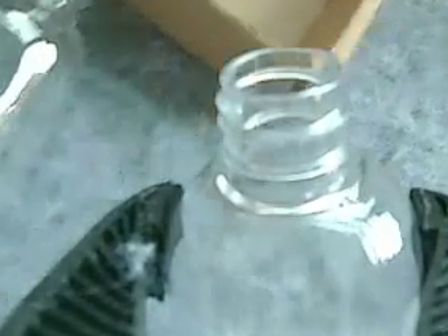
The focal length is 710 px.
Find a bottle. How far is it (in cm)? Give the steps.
Position in the image: (287, 317)
Edges: (178, 251), (413, 251)
Apparent size = 413 − 178 = 235 px
Actual size ≈ 3.5 cm
Distance = focal length × actual size ÷ apparent size = 710 × 3.5 ÷ 235 = 10.6 cm
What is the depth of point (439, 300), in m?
0.095
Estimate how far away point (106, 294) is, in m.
0.095
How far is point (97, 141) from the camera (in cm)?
22.3
